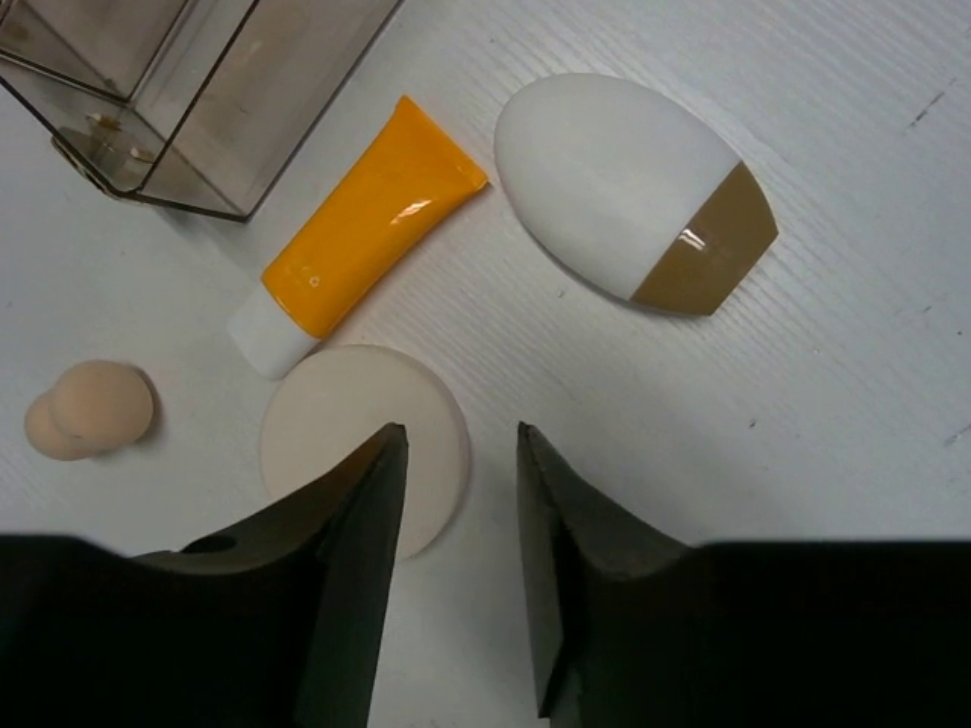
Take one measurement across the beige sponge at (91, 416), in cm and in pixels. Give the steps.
Actual span: about 3.9 cm
Opposite edges: (78, 362), (100, 454)
Apparent span = sqrt((100 - 78)^2 + (454 - 362)^2) = 95 px
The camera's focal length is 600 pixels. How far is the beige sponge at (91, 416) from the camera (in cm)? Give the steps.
Distance from the camera = focal length * actual span / apparent span = 600 * 3.9 / 95 = 24.6 cm
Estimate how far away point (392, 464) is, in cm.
13.1
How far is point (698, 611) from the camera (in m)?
0.04
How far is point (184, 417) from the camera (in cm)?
26.5
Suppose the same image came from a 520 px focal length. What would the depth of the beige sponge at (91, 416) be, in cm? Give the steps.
Distance from the camera = focal length * actual span / apparent span = 520 * 3.9 / 95 = 21.3 cm
